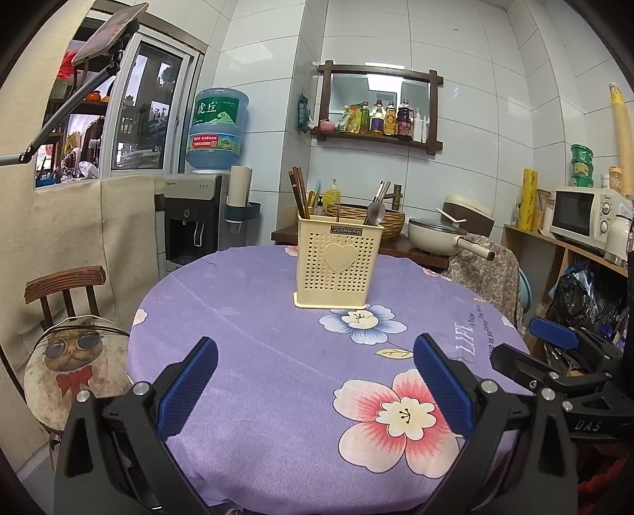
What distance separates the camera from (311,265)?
1.334 ft

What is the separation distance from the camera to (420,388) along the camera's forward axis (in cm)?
25.0

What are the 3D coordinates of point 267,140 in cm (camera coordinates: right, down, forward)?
(-23.7, -61.2, 104.4)

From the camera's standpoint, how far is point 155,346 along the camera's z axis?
0.261 metres

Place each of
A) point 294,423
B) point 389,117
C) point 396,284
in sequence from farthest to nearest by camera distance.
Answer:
point 389,117
point 396,284
point 294,423

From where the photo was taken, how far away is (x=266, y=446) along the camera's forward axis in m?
0.167

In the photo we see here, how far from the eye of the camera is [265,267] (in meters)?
0.597

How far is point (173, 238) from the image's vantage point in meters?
1.010

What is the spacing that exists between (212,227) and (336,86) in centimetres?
117.6

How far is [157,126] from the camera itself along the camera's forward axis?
0.879m

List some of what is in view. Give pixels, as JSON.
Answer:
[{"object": "chair", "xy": [67, 317]}, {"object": "water dispenser", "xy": [197, 222]}]

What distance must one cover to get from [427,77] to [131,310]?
6.722 feet

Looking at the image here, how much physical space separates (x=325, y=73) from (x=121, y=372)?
1730 mm

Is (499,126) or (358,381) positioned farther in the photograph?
(499,126)

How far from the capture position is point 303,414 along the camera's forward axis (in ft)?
0.683

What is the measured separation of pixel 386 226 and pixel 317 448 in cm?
96.5

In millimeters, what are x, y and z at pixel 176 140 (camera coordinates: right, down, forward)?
(-715, -648, 964)

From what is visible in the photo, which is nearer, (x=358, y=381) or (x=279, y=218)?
(x=358, y=381)
